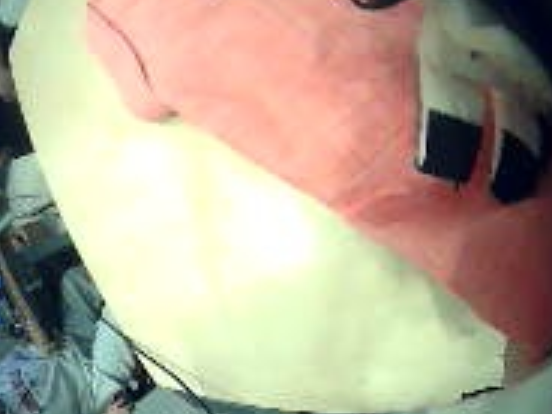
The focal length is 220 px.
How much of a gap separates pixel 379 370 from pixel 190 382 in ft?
0.814

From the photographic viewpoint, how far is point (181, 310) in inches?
8.13

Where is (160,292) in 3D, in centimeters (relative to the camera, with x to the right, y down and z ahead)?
(-12.3, 9.3, 21.0)

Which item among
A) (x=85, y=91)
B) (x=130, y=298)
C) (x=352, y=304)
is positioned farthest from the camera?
(x=130, y=298)

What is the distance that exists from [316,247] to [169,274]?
145 mm

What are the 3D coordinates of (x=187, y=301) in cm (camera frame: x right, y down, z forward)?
(-8.6, 9.5, 20.1)

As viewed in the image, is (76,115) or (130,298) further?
(130,298)

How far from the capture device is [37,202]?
59.84 inches

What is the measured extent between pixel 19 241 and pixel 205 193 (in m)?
2.819

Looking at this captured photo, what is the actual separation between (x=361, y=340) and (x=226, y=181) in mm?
159

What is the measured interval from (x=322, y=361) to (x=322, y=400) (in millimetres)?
58

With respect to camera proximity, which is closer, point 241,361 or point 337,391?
point 337,391

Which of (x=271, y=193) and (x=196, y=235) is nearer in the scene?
(x=271, y=193)

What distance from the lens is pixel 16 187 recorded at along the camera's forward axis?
5.611ft

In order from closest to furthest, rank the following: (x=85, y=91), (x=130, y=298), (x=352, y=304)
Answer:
(x=352, y=304)
(x=85, y=91)
(x=130, y=298)

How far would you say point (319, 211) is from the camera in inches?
5.97

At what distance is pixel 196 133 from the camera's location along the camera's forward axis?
161 millimetres

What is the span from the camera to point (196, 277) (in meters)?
0.191

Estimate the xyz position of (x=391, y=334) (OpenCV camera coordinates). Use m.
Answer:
(0.094, 0.087, 0.152)

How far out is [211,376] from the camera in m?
0.218

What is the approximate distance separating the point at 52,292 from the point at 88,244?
1750 millimetres

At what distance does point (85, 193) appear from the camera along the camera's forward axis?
0.212 m

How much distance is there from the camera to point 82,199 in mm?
217
